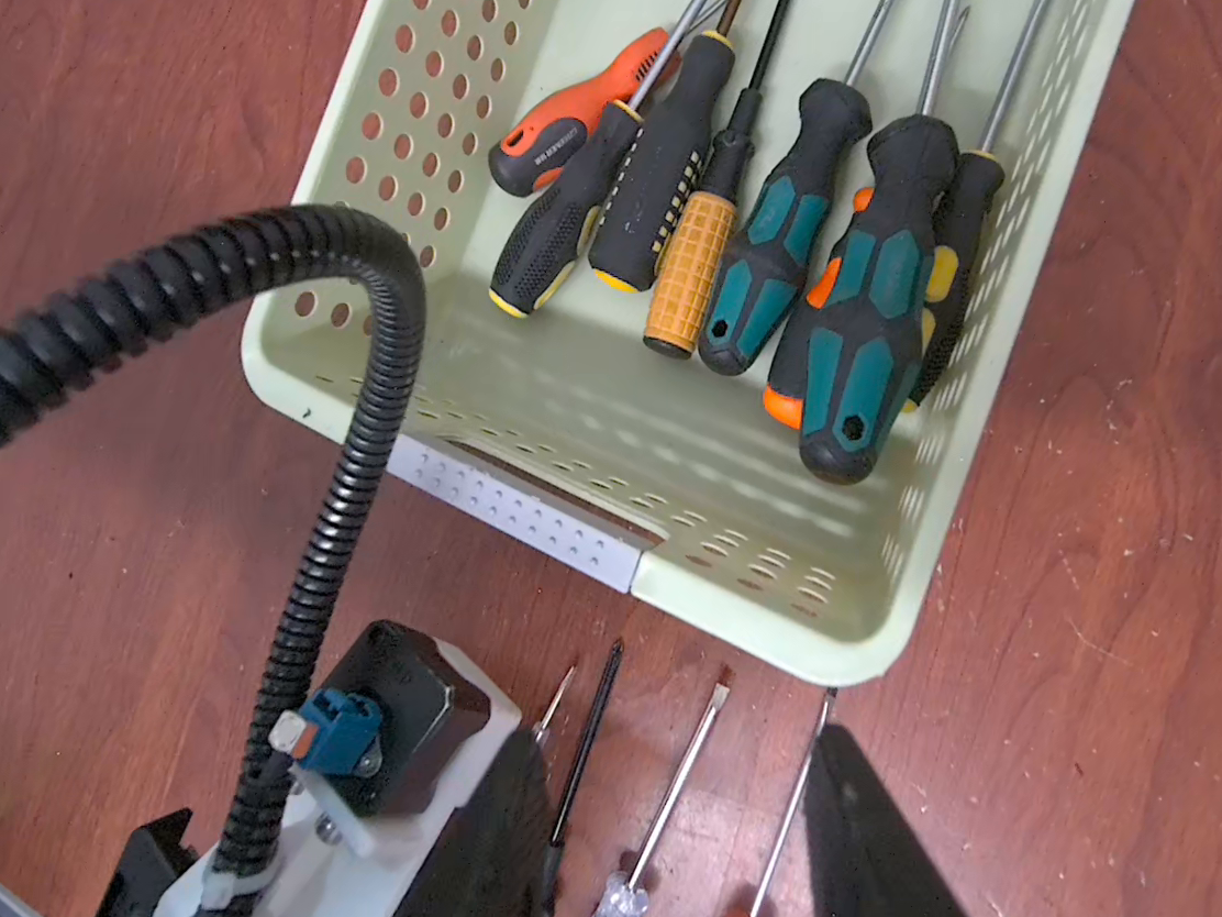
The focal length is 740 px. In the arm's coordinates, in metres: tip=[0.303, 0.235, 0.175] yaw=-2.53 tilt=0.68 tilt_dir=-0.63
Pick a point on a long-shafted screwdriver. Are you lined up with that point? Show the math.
Long-shafted screwdriver: pixel (766, 256)
Where the gripper would land if lowered straight down: (787, 651)
Gap right in the picture: about -0.012 m
Gap up in the picture: about 0.108 m
Picture right, in the arm's axes = (cos(yaw), sin(yaw)) = (cos(-2.53), sin(-2.53)) = (-0.819, -0.574)
Picture up, in the arm's axes = (-sin(yaw), cos(yaw)) = (0.574, -0.819)
Move = gap right * picture right + gap up * picture up = -0.012 * (-0.819, -0.574) + 0.108 * (0.574, -0.819) = (0.072, -0.082) m
New position = tip + move = (0.303, 0.235) + (0.072, -0.082) = (0.375, 0.153) m
Distance to move = sqrt(0.072^2 + (-0.082)^2) = 0.109 m
Lined up (within 0.02 m)? 0.109 >= 0.02, so no
